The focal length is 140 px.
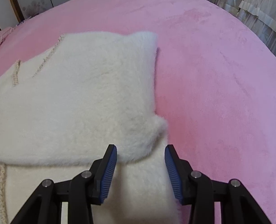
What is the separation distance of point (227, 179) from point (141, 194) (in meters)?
0.093

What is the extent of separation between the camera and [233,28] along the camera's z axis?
0.270 metres

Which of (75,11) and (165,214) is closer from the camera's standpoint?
(165,214)

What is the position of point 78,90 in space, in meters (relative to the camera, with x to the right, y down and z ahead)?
(-0.087, -0.032, 0.187)

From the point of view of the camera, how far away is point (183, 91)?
0.170 m

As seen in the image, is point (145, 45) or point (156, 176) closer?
point (156, 176)

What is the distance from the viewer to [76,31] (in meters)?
0.322

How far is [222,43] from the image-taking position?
0.229m

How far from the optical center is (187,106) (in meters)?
0.159

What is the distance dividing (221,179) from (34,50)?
533 millimetres

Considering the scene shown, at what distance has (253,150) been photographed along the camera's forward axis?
12.1cm

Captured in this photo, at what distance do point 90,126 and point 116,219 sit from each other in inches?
4.19

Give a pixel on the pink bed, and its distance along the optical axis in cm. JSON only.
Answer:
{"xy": [230, 69], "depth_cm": 18.6}

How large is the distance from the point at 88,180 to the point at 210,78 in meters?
0.194

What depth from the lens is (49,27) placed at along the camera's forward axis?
43.4cm

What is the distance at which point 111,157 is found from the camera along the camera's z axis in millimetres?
104

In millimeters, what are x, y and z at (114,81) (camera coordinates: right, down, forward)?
(-32, -43, 186)

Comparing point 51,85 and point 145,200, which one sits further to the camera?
point 51,85
